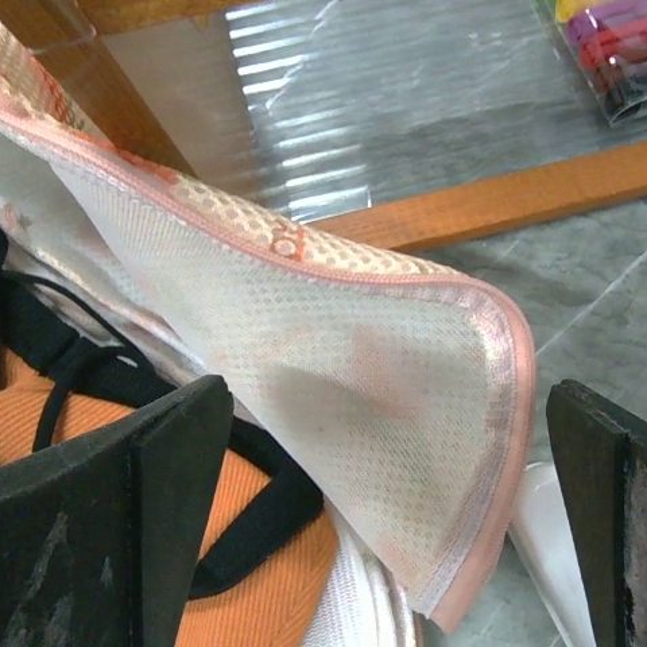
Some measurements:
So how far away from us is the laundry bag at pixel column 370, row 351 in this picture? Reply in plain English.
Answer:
Depth: 14.4 cm.
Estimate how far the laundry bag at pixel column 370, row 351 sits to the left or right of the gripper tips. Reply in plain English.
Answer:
About 0.4 cm left.
